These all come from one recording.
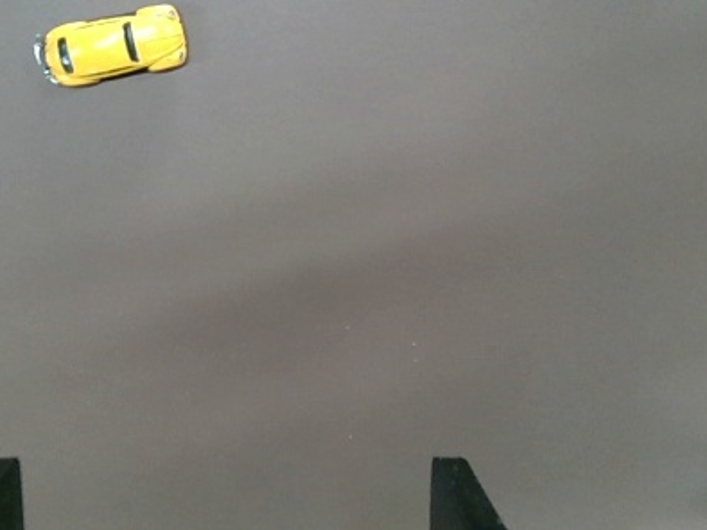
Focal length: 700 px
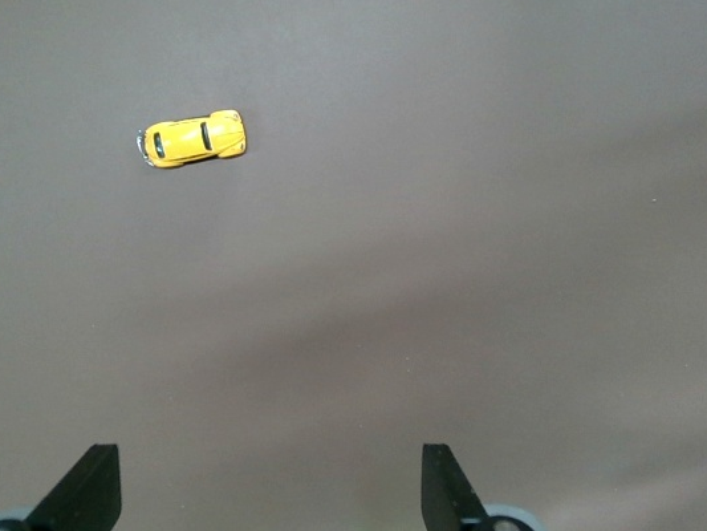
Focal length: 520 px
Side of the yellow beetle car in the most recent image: left.
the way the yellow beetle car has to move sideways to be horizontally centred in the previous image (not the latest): right.
